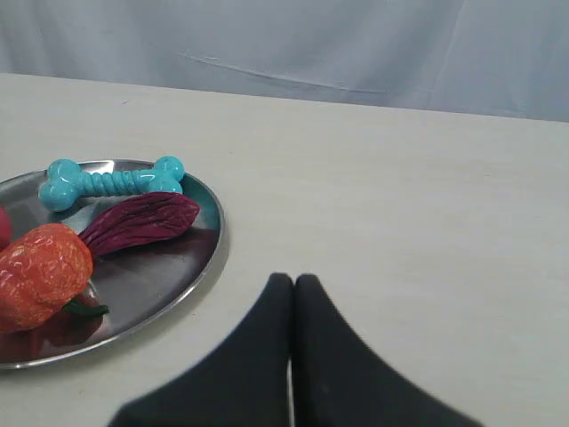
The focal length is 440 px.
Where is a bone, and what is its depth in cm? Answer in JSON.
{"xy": [68, 184], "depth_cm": 43.6}
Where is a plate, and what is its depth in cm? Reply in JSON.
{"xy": [143, 280], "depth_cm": 36.2}
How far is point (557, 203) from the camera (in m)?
0.47
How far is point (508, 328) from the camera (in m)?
0.33
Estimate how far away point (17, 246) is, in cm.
31.8
